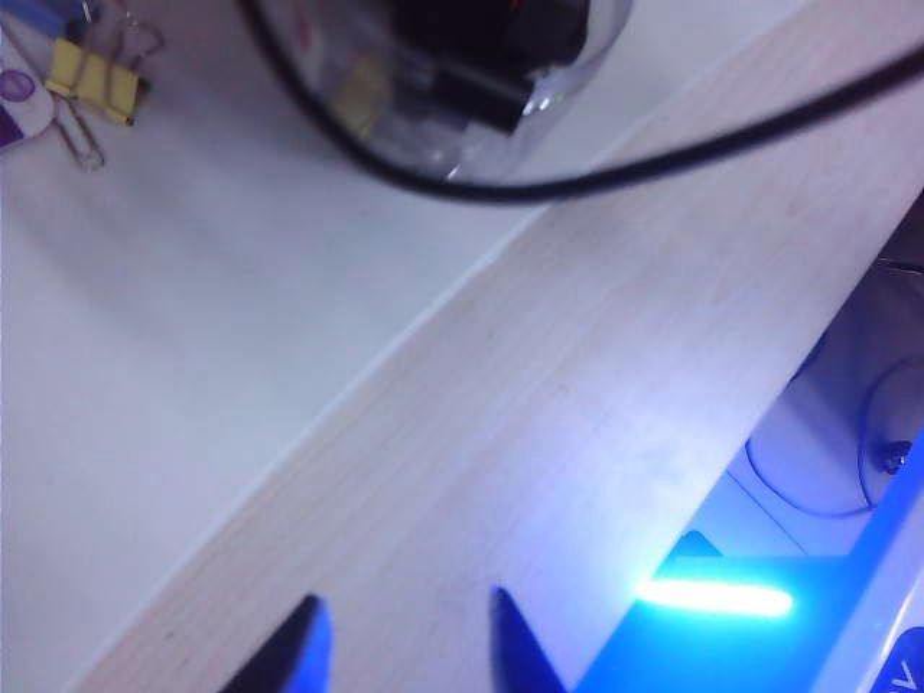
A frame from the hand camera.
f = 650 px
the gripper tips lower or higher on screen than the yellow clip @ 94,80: lower
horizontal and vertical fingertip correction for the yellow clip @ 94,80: left by 0.11 m, up by 0.05 m
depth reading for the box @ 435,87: 0.11 m
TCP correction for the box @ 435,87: right by 0.00 m, up by 0.06 m
